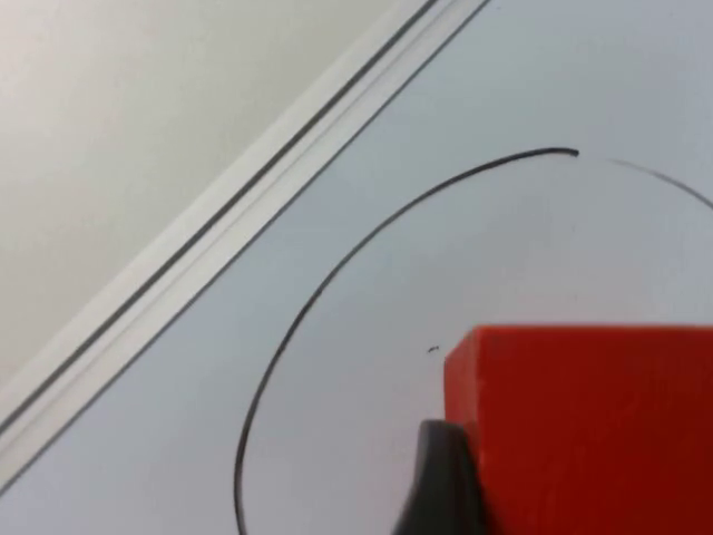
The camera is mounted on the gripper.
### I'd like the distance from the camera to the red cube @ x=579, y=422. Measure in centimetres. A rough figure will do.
~10 cm

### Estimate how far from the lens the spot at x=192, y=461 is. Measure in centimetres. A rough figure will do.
~16 cm

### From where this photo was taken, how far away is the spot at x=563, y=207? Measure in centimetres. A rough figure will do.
~17 cm

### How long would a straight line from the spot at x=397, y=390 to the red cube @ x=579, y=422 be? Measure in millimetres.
~63 mm

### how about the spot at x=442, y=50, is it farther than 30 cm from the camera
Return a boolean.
false

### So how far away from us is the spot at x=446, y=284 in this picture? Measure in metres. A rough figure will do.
~0.16 m

